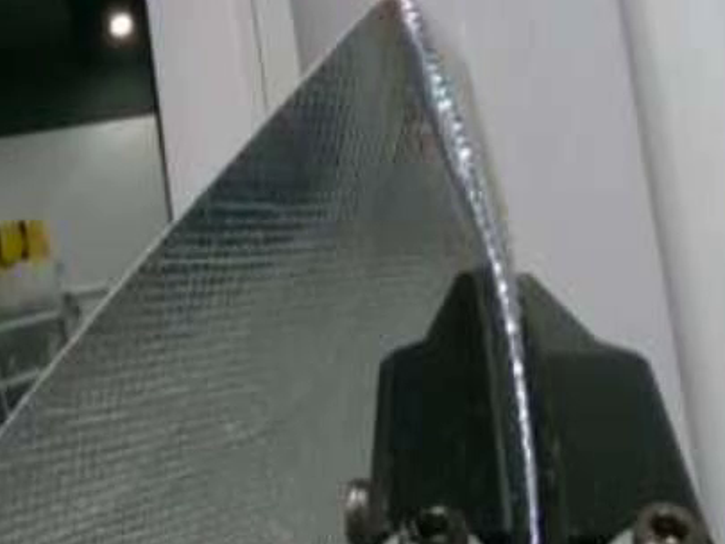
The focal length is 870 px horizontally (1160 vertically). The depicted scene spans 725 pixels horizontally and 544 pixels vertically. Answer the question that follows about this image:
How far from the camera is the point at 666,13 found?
142.6 centimetres

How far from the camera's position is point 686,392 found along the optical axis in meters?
1.467

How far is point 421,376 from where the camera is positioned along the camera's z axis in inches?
4.59

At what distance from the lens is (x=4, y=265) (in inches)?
157.62

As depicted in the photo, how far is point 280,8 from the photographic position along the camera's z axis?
1.269 m

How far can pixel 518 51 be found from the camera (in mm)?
1449

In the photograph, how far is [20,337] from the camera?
3868 mm
